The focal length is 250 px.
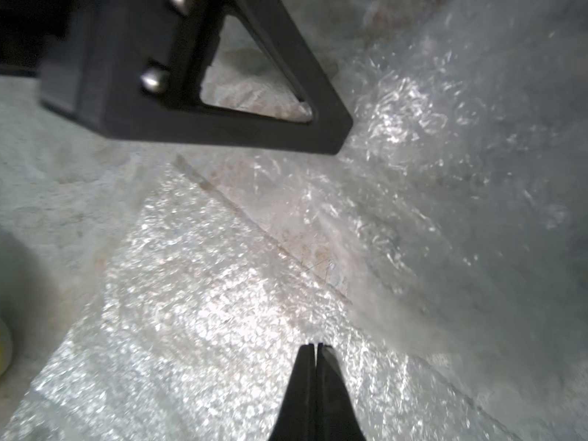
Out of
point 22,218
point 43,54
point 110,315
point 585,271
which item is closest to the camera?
point 43,54

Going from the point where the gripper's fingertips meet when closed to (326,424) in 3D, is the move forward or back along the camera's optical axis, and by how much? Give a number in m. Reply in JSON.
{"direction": "back", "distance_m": 0.036}

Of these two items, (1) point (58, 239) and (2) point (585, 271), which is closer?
(2) point (585, 271)

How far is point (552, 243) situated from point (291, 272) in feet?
0.525

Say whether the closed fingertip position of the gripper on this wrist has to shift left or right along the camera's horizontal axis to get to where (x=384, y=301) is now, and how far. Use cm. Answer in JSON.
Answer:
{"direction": "right", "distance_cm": 5.2}

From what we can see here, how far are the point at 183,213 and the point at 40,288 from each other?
14.5cm

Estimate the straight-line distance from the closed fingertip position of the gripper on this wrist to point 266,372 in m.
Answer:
0.096

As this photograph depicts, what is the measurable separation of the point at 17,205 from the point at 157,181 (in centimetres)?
13.9

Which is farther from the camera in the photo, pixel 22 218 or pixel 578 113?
pixel 22 218

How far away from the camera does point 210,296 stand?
0.601 feet

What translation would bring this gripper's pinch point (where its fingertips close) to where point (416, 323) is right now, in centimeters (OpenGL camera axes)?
(7.1, -1.1, -5.7)

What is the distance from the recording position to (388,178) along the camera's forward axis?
0.514ft

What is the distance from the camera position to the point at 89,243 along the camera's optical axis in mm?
210

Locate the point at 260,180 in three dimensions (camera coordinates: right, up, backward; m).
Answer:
(-0.023, 0.026, -0.176)

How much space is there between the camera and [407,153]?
15.5 centimetres

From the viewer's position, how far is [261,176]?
0.577ft

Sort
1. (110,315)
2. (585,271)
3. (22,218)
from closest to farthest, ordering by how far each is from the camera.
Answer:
(585,271)
(110,315)
(22,218)

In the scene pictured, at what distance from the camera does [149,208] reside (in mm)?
197

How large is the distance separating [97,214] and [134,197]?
3.7 centimetres

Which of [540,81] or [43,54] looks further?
[540,81]

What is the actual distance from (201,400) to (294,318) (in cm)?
9.0

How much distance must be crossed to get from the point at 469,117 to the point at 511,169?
0.128 ft

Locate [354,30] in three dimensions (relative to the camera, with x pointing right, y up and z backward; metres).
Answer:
(0.041, 0.120, -0.164)

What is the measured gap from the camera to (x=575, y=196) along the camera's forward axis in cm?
13.5

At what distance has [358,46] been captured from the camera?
164mm

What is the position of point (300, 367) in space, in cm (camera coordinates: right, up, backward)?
(0.2, -4.4, -8.1)

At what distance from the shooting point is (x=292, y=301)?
170mm
